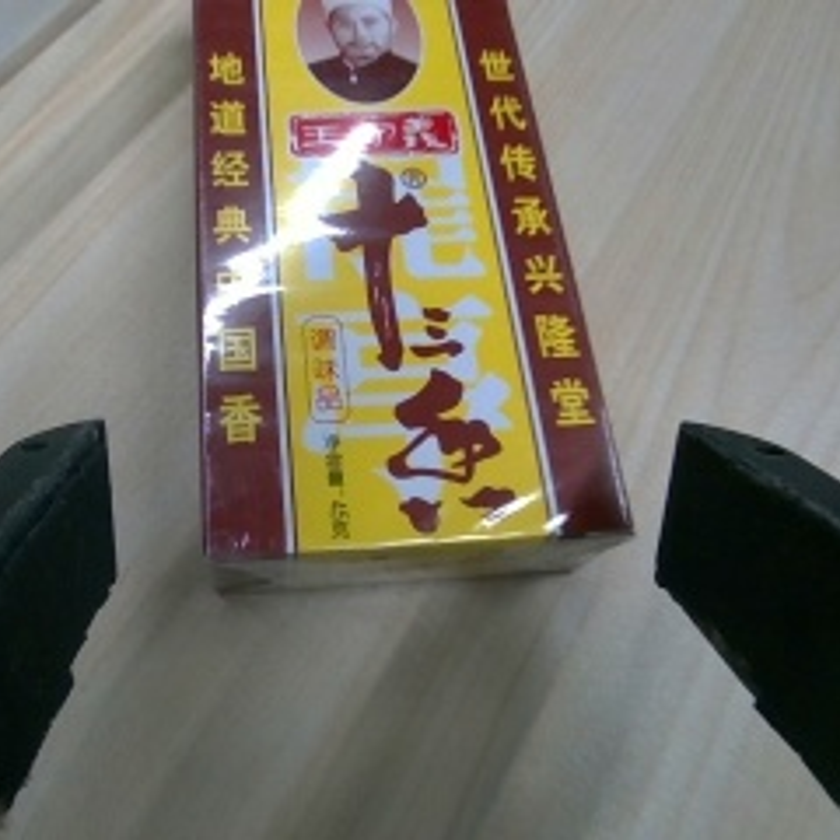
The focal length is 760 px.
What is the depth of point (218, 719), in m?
0.114
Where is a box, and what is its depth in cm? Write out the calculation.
Pixel: (411, 449)
Edge pixels: (202, 296), (573, 287)
Size in the image = √((573 - 202)² + (296 - 287)²) = 371 px
Real size ≈ 5.6 cm
Depth = focal length · real size / size in the image = 760 · 5.6 / 371 = 11.5 cm
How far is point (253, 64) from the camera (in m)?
0.129
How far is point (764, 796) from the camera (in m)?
0.114
